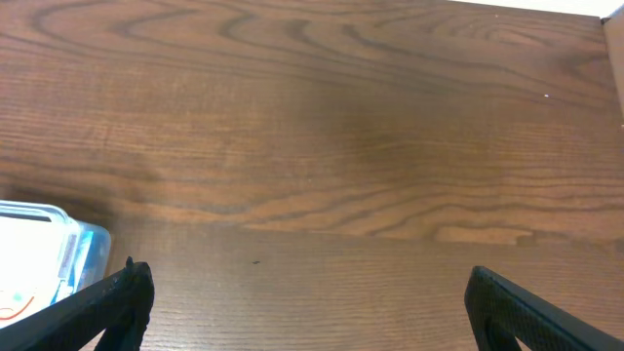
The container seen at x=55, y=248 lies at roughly 11.0 inches from the camera.
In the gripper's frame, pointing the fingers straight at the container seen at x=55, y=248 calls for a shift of 9.0 inches left and 4.2 inches down.
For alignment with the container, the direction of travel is left.
